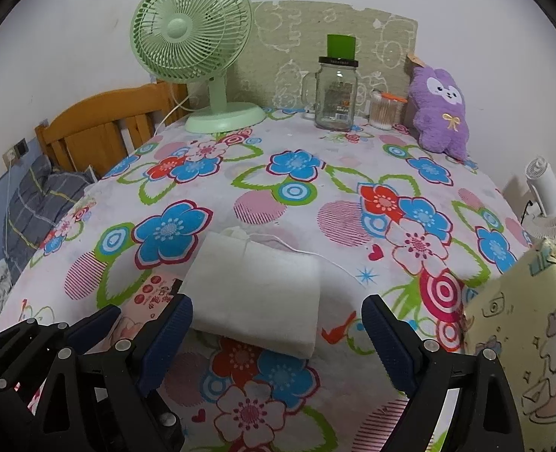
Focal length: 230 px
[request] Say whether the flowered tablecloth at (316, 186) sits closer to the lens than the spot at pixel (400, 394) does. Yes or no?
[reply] no
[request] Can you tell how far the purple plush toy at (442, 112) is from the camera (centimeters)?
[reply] 32.1 centimeters
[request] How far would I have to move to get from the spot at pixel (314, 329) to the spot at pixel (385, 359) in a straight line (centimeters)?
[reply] 5.3 centimeters
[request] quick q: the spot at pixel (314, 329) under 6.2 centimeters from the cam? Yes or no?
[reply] no
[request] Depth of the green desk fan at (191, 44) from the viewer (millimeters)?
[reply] 251 millimeters
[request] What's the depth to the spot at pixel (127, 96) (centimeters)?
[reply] 49.3 centimeters
